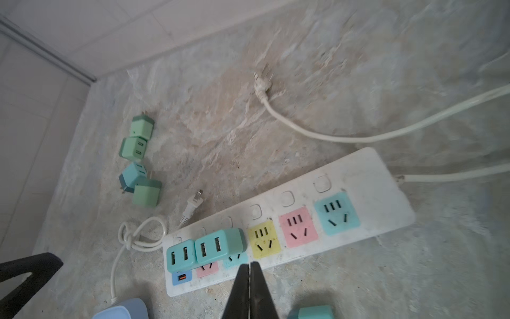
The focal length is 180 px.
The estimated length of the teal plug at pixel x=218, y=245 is 5 cm.
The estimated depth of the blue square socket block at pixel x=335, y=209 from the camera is 19 cm.
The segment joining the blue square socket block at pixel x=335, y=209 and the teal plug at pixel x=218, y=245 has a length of 13 cm.
